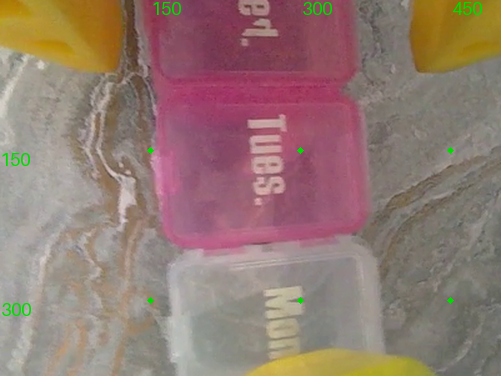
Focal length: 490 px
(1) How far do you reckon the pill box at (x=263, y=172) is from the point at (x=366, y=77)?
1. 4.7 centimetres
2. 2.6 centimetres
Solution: 1.
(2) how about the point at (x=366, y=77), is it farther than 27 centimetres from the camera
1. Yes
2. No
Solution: 2.
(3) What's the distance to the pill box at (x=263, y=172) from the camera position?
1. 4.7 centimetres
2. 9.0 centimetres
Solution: 2.
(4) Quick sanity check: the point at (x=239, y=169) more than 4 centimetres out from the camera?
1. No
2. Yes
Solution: 2.
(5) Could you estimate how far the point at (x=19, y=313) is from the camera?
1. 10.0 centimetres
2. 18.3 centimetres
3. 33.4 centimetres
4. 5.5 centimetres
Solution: 1.
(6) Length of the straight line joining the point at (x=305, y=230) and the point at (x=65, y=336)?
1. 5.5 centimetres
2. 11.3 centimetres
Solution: 1.
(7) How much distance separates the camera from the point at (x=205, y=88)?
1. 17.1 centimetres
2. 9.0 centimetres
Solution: 2.
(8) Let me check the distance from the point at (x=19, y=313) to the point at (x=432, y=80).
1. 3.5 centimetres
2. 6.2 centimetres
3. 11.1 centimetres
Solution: 3.
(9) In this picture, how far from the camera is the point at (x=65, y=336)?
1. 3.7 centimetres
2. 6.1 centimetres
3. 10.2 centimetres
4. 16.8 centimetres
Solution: 3.
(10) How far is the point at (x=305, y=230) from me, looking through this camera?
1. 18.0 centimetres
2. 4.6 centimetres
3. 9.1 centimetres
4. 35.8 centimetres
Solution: 3.
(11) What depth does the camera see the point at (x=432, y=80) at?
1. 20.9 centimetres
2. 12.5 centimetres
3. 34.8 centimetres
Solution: 2.
